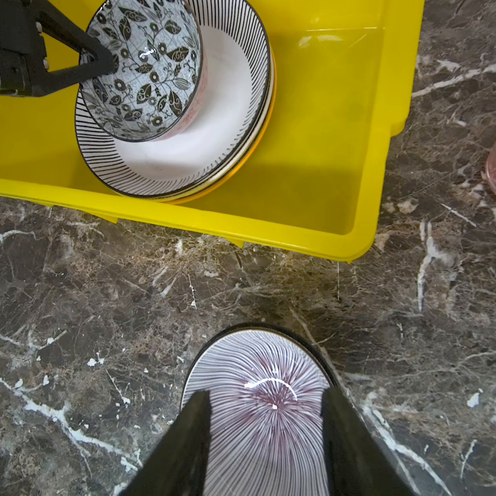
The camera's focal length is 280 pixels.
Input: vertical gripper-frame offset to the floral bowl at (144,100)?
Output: 84 mm up.
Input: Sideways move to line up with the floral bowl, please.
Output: 115 mm to the left.
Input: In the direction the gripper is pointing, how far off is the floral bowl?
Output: 240 mm.
